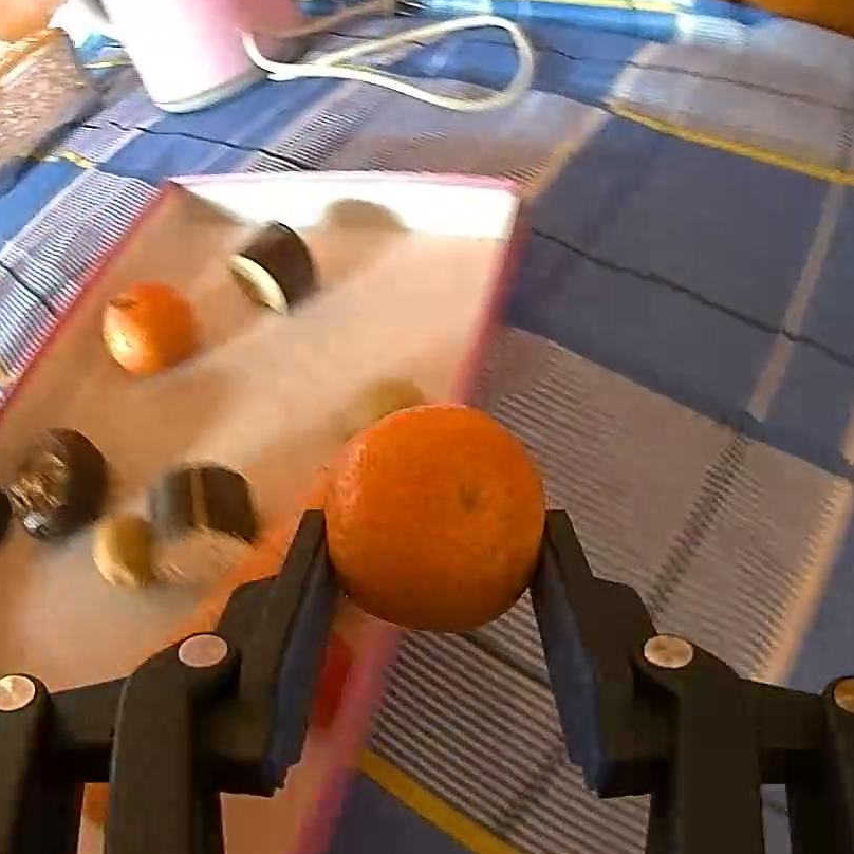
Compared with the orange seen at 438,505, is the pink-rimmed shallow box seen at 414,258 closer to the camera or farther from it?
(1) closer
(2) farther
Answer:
(2)
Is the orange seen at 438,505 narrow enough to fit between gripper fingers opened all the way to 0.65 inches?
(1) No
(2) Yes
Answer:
(1)
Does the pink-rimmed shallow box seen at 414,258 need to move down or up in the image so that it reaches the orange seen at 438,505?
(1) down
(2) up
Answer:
(1)
